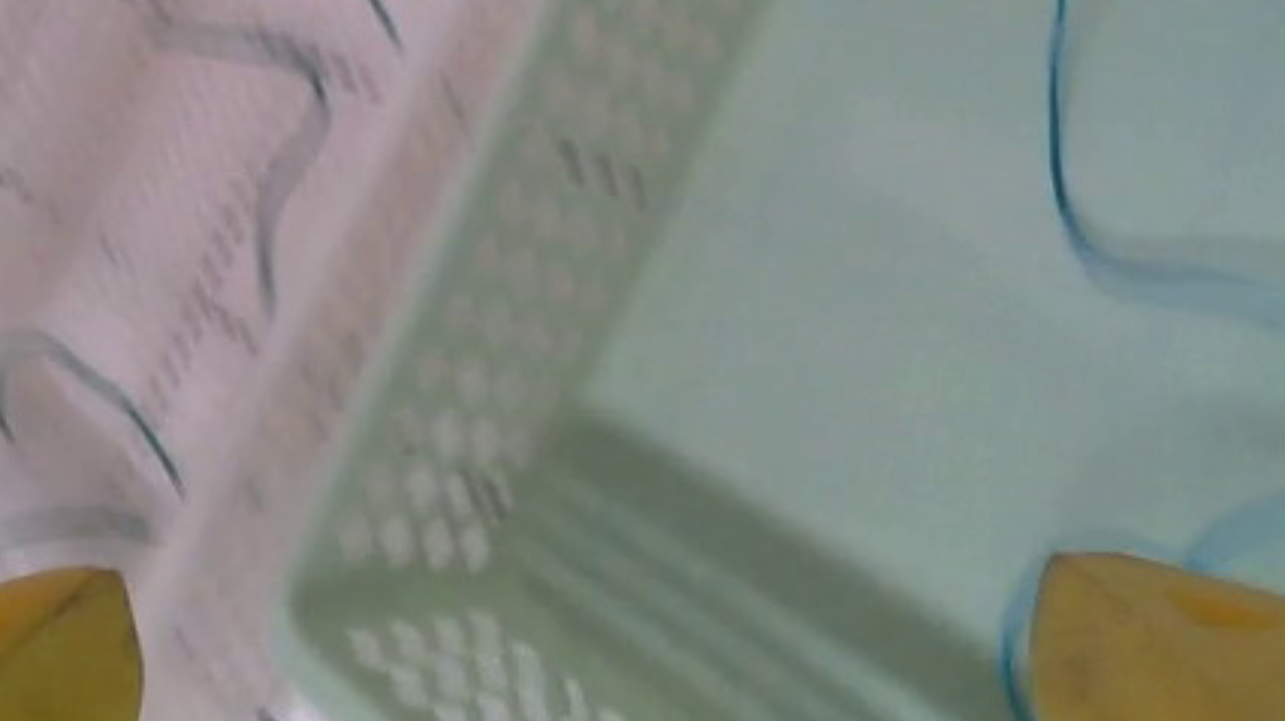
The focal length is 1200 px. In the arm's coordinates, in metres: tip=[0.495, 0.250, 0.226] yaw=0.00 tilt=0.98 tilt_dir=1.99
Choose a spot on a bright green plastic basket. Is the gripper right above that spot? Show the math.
Bright green plastic basket: pixel (752, 375)
Where the gripper would land: (1079, 647)
Gap right in the picture ≈ -0.068 m
Gap up in the picture ≈ 0.069 m
Picture right, in the arm's axes = (cos(yaw), sin(yaw)) = (cos(0.00), sin(0.00)) = (1.000, 0.000)
Picture up, in the arm's axes = (-sin(yaw), cos(yaw)) = (0.000, 1.000)
Move = gap right * picture right + gap up * picture up = -0.068 * (1.000, 0.000) + 0.069 * (0.000, 1.000) = (-0.068, 0.069) m
Goal = tip + move = (0.495, 0.250) + (-0.068, 0.069) = (0.427, 0.319) m
Distance to move = sqrt((-0.068)^2 + 0.069^2) = 0.097 m
Lined up (within 0.02 m)? 0.097 >= 0.02, so no
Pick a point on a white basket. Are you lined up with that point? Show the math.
White basket: pixel (122, 155)
Where the gripper would land: (1079, 647)
Gap right in the picture ≈ -0.329 m
Gap up in the picture ≈ 0.195 m
Picture right, in the arm's axes = (cos(yaw), sin(yaw)) = (cos(0.00), sin(0.00)) = (1.000, 0.000)
Picture up, in the arm's axes = (-sin(yaw), cos(yaw)) = (0.000, 1.000)
Move = gap right * picture right + gap up * picture up = -0.329 * (1.000, 0.000) + 0.195 * (0.000, 1.000) = (-0.329, 0.195) m
Goal = tip + move = (0.495, 0.250) + (-0.329, 0.195) = (0.166, 0.445) m
Distance to move = sqrt((-0.329)^2 + 0.195^2) = 0.382 m
Lined up (within 0.02 m)? 0.382 >= 0.02, so no
